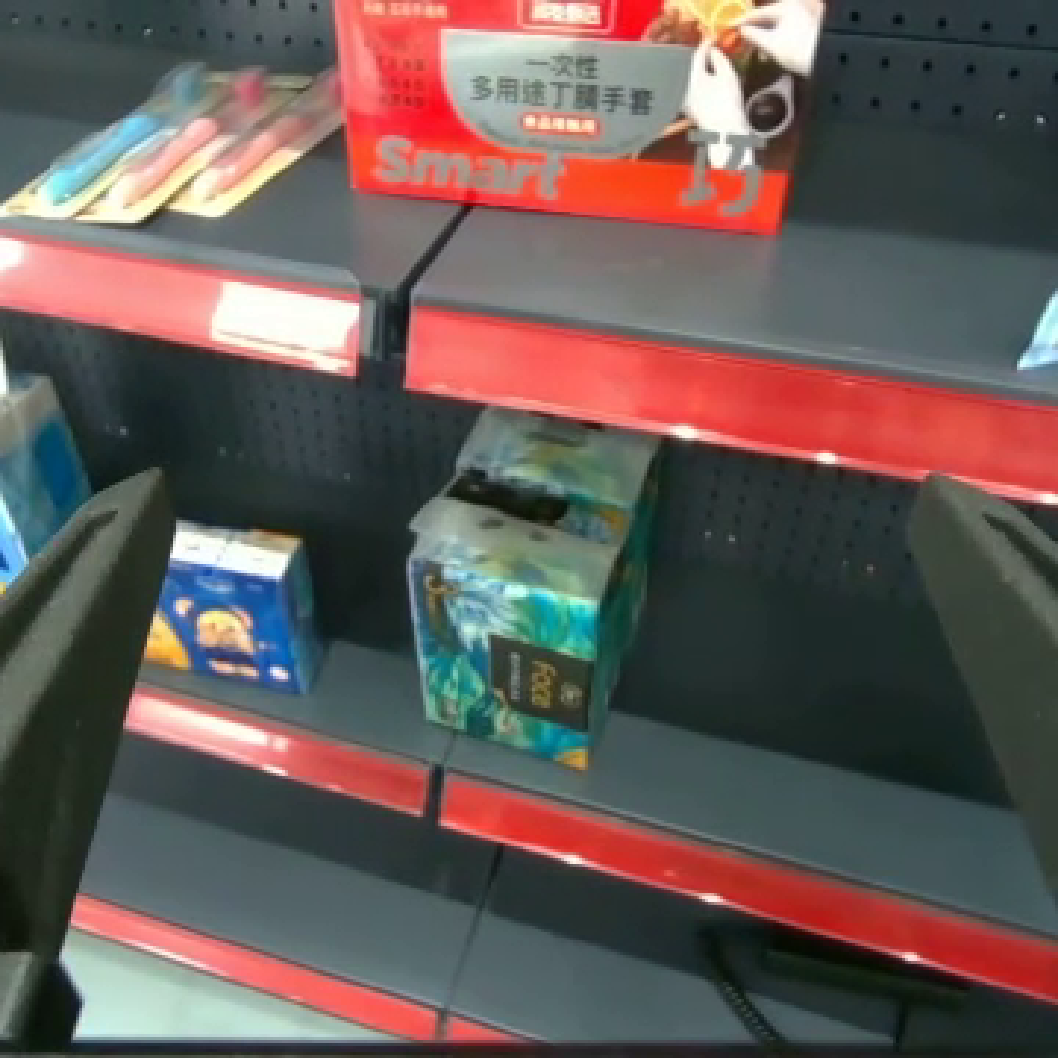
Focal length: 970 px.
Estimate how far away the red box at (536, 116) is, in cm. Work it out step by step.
Physical span ~ 22.9 cm
Edges: (348, 116), (806, 116)
Span in pixels = 806 - 348 = 458 px
Distance = focal length * physical span / span in pixels = 970 * 22.9 / 458 = 48.5 cm
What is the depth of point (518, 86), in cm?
47.5
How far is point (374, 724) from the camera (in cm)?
73.2
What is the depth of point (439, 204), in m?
0.521
